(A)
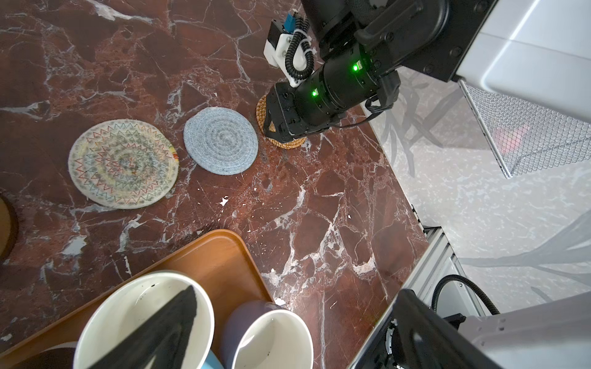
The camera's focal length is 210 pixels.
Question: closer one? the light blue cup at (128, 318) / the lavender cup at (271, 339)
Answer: The light blue cup.

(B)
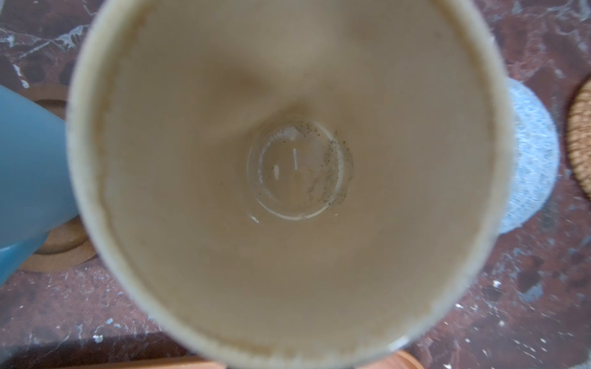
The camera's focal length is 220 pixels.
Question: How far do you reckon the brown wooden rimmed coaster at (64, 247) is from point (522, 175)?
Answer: 299 mm.

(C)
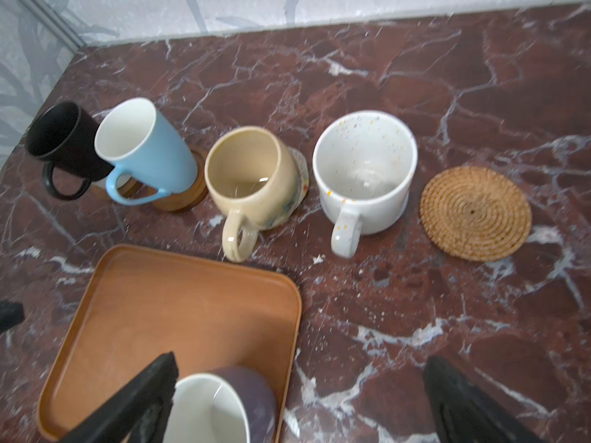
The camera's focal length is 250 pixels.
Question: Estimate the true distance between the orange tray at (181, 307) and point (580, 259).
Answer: 436 mm.

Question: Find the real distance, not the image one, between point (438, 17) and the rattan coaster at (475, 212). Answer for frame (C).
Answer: 314 mm.

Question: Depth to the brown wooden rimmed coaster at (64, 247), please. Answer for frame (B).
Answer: 133 mm.

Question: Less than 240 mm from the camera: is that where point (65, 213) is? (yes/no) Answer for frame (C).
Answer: No.

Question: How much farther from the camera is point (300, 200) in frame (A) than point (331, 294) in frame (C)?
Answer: 83 mm.

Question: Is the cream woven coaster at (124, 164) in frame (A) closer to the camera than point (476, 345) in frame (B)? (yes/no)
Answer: No.

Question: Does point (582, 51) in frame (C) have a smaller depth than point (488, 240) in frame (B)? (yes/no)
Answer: No.

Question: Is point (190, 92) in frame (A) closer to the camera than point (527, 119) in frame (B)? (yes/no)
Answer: No.

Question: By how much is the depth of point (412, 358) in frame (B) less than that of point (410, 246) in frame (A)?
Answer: 349 mm.

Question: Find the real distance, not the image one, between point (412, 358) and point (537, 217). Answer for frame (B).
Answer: 125 mm.

